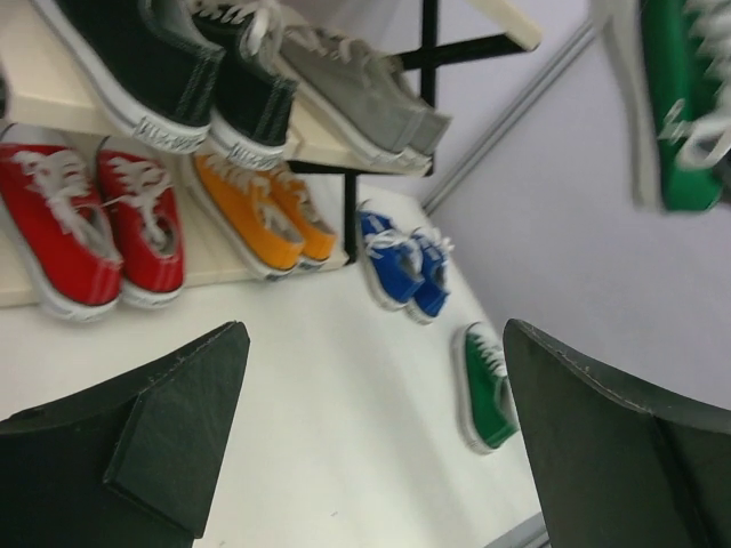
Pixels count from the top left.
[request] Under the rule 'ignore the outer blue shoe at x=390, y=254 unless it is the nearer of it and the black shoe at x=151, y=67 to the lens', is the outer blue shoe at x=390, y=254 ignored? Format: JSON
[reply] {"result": "yes"}
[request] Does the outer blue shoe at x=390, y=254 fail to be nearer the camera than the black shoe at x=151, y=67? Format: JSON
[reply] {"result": "yes"}
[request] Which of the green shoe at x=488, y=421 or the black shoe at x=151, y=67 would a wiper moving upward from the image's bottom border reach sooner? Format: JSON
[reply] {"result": "the green shoe"}
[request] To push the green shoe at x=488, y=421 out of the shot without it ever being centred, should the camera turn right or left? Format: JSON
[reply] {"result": "left"}
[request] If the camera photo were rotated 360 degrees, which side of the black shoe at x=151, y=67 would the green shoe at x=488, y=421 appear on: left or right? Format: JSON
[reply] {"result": "right"}
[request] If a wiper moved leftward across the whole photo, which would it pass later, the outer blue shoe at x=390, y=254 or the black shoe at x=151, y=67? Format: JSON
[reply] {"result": "the black shoe"}
